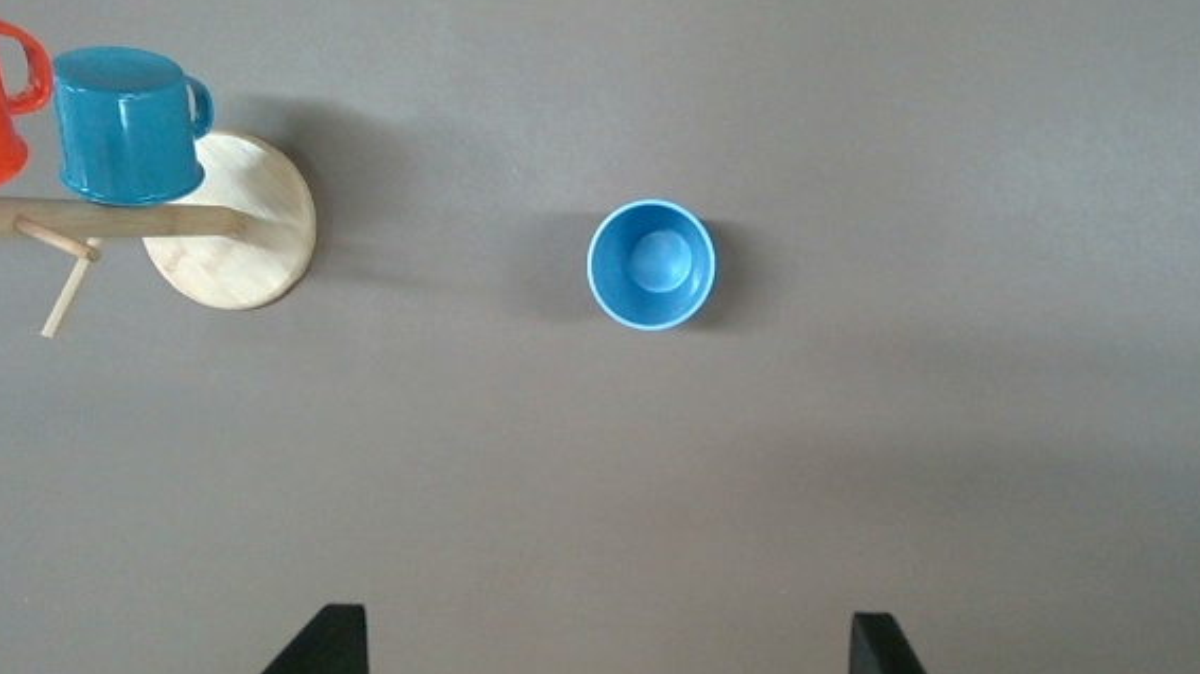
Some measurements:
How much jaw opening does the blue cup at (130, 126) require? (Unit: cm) It measures about 8.8 centimetres.
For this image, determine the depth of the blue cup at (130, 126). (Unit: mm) Maybe 452 millimetres.
